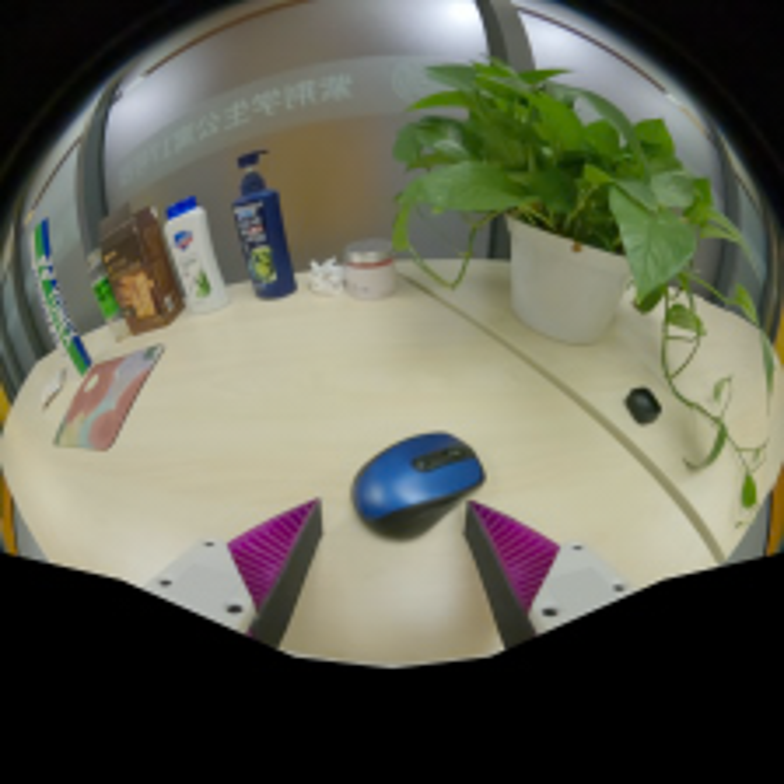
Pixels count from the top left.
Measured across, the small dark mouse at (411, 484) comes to 2 in.
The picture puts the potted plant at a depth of 7 in.
